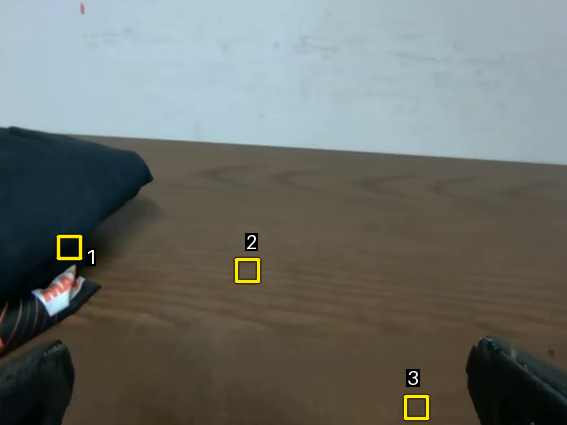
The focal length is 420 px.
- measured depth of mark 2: 14.8 inches.
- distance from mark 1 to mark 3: 10.7 inches.
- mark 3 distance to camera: 10.8 inches.
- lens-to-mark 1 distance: 12.4 inches.
